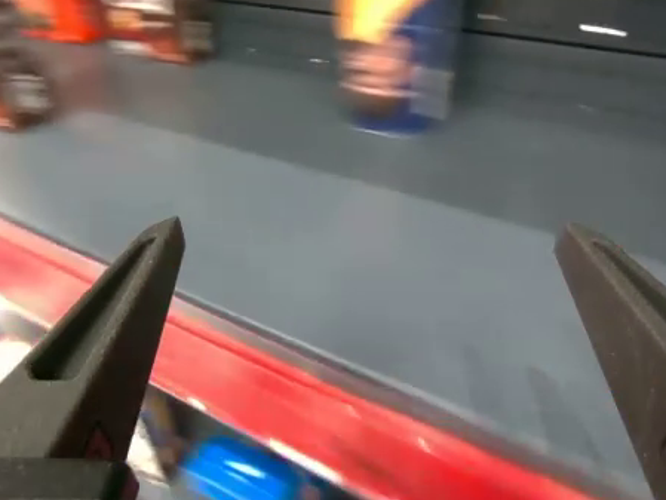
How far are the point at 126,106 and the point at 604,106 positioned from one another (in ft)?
1.313

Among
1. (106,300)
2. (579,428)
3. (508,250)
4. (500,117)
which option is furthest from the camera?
(500,117)

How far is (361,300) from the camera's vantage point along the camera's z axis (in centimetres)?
25.2

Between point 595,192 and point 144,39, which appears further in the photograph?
point 144,39

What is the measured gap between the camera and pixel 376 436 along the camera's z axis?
218mm

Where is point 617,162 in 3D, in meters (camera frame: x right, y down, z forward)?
(0.221, -0.068, 0.367)

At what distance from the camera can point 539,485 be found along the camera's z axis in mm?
191

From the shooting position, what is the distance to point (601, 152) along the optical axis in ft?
1.241

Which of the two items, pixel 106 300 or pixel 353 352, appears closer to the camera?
pixel 106 300

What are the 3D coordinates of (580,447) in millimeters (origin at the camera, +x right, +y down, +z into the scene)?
(102, 81, 194)

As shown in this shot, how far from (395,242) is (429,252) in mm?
21

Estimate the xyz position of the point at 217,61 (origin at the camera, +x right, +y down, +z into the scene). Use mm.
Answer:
(-117, -191, 489)

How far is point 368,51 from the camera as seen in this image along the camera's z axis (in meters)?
0.347

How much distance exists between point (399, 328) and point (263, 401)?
0.076 meters

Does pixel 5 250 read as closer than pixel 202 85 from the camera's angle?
Yes

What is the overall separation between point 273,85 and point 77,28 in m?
0.266

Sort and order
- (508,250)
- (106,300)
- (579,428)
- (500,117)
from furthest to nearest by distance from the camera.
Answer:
1. (500,117)
2. (508,250)
3. (579,428)
4. (106,300)

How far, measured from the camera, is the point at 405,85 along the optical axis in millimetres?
368

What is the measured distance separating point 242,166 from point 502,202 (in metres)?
0.182

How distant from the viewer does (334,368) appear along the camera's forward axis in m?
0.225

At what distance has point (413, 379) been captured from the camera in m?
0.219

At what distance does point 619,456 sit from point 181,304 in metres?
0.211

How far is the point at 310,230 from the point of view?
29.5 centimetres
